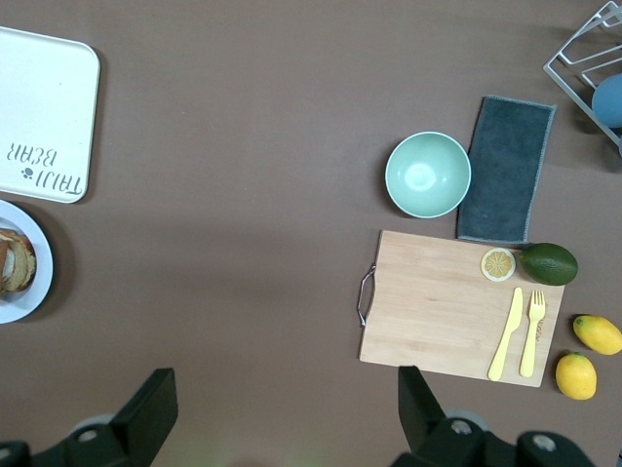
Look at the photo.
The straight-line distance between the spot at (297, 293) and the plate at (28, 297) is 46.3cm.
The spot at (170, 80) lies at a distance from the spot at (174, 340) of about 45.0cm.
The straight-line distance between the spot at (27, 404) and the spot at (270, 429) is 45.7cm.
The segment joining the spot at (608, 244) and the spot at (437, 98) has a length of 38.6cm.
Relative to the camera, the plate at (28, 297) sits at a depth of 64.5cm.
Seen from the camera, the spot at (174, 340) lies at a depth of 67.7cm.
The spot at (170, 80) lies at roughly 62.3cm from the camera.
Relative to the camera, the spot at (27, 404) sits at a depth of 70.1cm.
